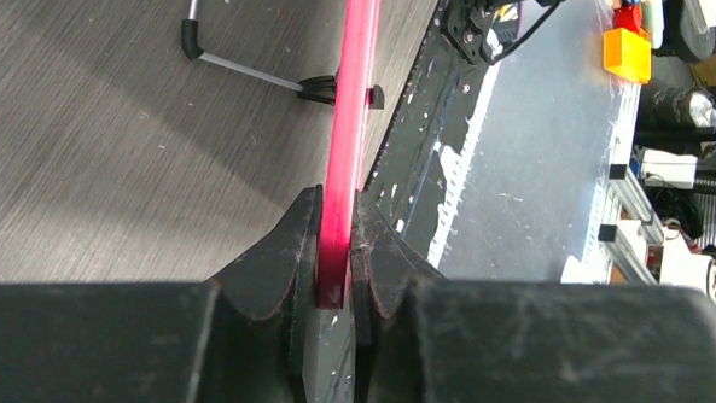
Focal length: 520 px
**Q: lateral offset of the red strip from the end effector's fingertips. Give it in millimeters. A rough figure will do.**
Around 4 millimeters to the right.

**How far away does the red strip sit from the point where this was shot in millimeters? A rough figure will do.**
Depth: 108 millimeters.

